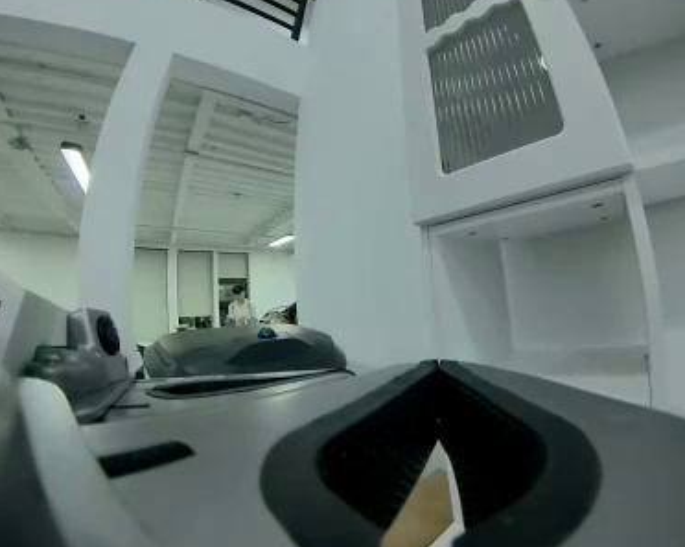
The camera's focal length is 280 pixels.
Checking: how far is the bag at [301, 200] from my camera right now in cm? Not in this picture.
How far is the spot at [411, 255] from where the picture was taken in cm? 78.0
little cubby visible? Yes.
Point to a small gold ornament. No small gold ornament visible.
